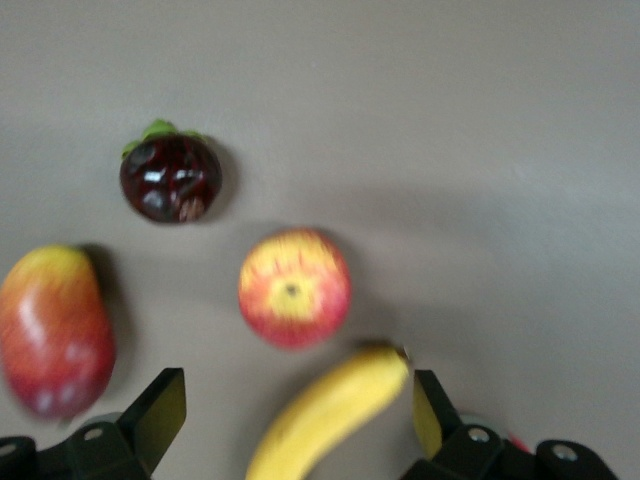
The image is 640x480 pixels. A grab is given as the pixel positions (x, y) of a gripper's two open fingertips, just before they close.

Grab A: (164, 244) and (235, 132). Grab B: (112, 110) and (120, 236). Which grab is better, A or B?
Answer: A

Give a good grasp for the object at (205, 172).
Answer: [[177, 239], [180, 109]]

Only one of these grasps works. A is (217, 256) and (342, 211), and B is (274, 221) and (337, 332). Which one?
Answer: B

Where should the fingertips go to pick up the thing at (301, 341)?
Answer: [[231, 262], [362, 303]]

